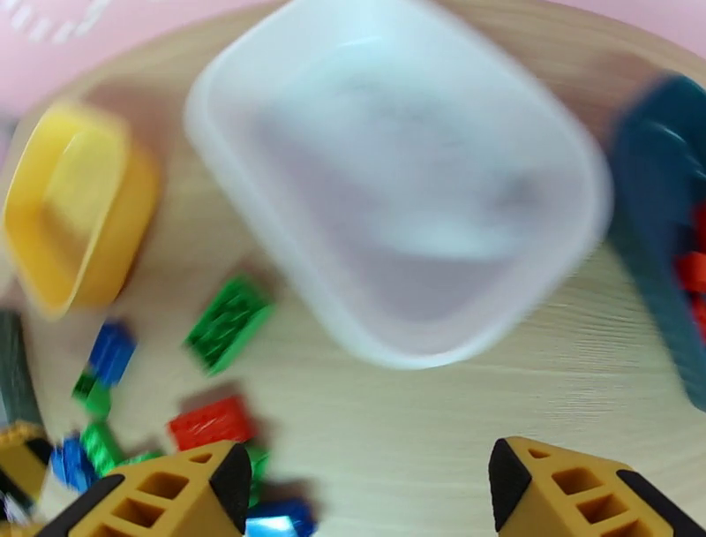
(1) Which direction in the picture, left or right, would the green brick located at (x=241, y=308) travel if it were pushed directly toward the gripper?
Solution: right
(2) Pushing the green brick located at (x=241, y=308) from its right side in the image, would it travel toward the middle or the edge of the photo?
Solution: the edge
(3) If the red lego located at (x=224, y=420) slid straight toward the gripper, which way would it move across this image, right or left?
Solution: right
